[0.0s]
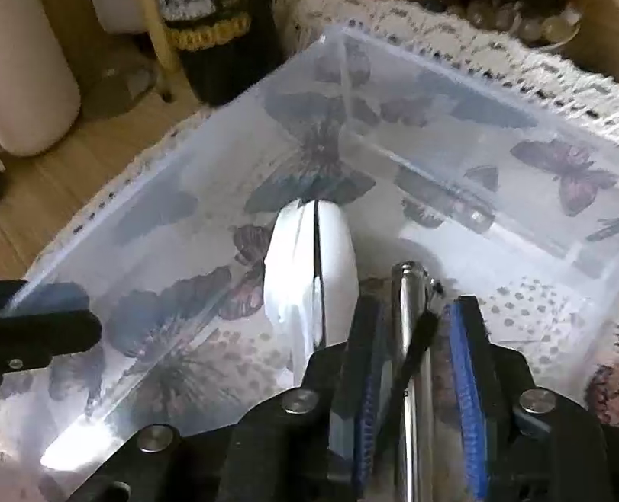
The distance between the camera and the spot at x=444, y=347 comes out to 18.6 centimeters.
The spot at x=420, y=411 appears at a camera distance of 16.4 centimeters.
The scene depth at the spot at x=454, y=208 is 22.4 centimeters.
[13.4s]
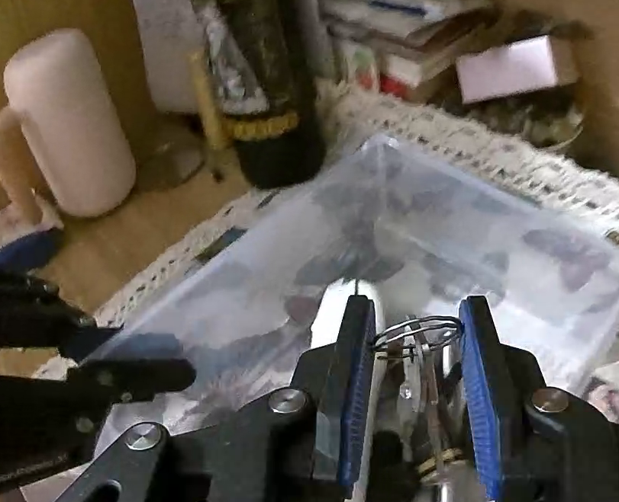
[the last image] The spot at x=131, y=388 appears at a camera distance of 18.5 centimeters.
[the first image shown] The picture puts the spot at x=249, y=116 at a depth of 18.8 centimeters.
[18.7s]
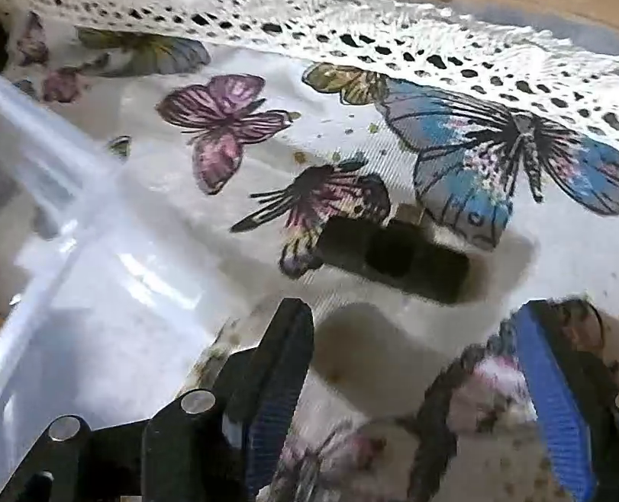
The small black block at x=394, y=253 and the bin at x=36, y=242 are 14.0 centimeters apart.
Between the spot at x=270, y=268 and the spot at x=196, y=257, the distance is 2.6 centimeters.
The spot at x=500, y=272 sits 12.8 centimeters from the camera.
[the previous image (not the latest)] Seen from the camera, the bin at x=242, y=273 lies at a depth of 22.9 centimeters.
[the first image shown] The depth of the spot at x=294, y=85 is 19.8 centimeters.
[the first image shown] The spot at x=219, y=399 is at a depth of 19.5 centimeters.
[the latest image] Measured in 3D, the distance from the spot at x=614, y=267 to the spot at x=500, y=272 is 3.6 centimeters.
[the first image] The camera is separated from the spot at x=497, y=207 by 21.3 centimeters.
